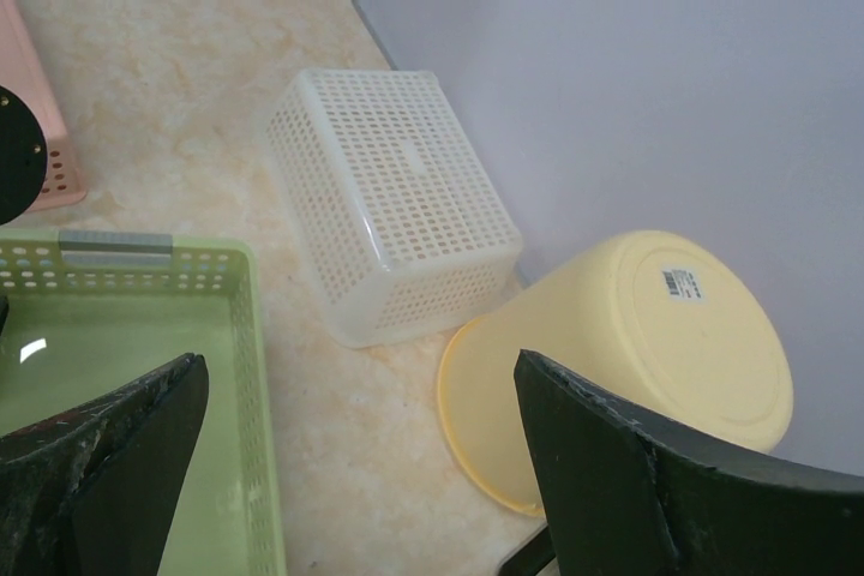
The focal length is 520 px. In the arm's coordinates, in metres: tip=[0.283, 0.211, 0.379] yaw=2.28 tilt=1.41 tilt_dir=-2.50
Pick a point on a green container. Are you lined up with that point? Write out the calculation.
Green container: pixel (125, 299)
Where the gripper would land, going straight down: (199, 516)
Error right in the image ≈ -0.098 m
Error up in the image ≈ 0.173 m
Image right, in the arm's axes = (cos(yaw), sin(yaw)) = (cos(2.28), sin(2.28)) = (-0.651, 0.759)
Image up, in the arm's axes = (-sin(yaw), cos(yaw)) = (-0.759, -0.651)
Move = error right × image right + error up × image up = -0.098 × (-0.651, 0.759) + 0.173 × (-0.759, -0.651) = (-0.068, -0.187) m
New position = tip + move = (0.283, 0.211) + (-0.068, -0.187) = (0.215, 0.024) m
Length of the move = √((-0.068)² + (-0.187)²) = 0.199 m
Lined up (within 0.02 m)? 0.199 ≥ 0.02, so no
